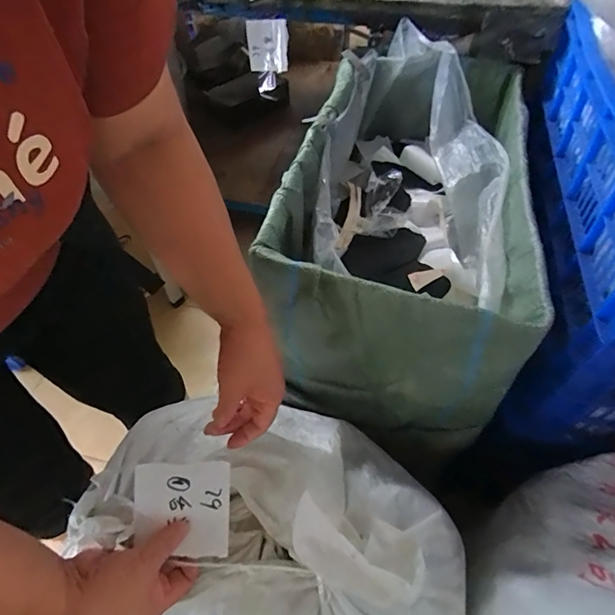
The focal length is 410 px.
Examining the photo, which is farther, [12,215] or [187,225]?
[187,225]

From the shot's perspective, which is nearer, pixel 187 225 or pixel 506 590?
pixel 187 225

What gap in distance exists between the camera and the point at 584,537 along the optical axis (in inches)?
19.88

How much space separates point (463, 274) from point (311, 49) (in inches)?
68.06

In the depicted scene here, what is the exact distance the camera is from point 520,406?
2.214 feet

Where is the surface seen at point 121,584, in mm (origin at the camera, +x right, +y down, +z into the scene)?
(-153, 229, 339)

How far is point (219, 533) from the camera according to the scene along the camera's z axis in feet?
1.304

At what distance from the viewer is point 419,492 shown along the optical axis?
1.751 ft

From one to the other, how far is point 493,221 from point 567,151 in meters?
0.176

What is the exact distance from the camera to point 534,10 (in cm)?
69.4

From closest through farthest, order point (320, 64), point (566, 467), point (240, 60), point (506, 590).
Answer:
point (506, 590) < point (566, 467) < point (240, 60) < point (320, 64)

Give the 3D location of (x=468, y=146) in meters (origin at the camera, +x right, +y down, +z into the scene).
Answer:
(0.287, -0.285, 0.731)

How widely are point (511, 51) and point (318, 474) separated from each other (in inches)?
31.89

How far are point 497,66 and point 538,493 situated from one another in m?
0.784

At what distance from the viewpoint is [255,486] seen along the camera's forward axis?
437 mm

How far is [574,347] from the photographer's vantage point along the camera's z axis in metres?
0.550

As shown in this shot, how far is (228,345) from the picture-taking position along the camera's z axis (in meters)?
0.400

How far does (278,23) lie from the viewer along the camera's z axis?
816 mm

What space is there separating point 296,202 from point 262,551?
44.2 cm

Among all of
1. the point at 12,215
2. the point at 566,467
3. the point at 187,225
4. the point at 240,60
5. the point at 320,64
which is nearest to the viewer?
the point at 12,215

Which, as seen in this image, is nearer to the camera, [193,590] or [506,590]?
[193,590]

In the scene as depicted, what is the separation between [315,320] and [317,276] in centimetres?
6.9

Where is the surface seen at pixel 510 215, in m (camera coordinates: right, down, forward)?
(0.297, -0.134, 0.602)
